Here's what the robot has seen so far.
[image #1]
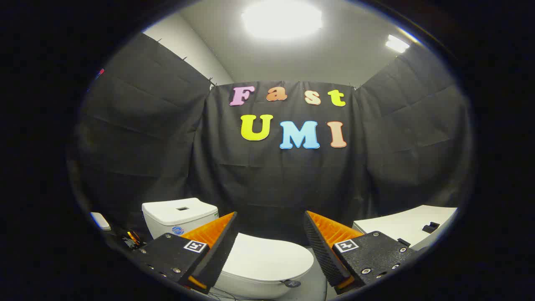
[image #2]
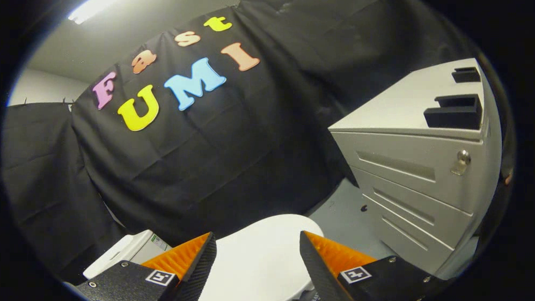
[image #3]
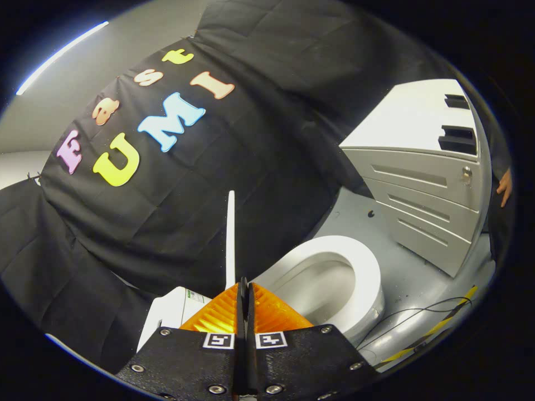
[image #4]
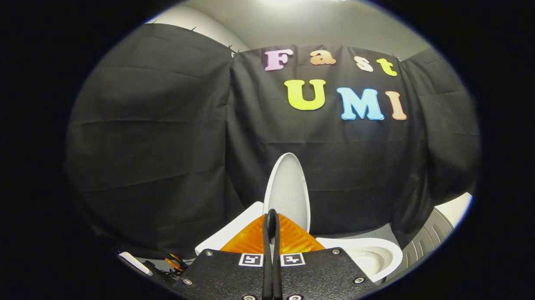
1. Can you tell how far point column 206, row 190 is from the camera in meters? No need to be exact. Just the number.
1.0
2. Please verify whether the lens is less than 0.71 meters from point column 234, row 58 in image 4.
no
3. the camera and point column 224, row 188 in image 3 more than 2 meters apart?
no
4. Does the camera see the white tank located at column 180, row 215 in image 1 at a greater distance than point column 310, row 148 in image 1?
no
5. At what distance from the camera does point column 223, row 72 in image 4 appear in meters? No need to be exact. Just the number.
1.1
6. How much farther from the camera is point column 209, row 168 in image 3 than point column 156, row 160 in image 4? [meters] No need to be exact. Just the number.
0.3
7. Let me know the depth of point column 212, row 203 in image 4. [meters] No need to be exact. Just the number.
1.0
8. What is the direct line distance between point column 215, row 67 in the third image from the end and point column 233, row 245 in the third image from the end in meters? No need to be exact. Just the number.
1.2
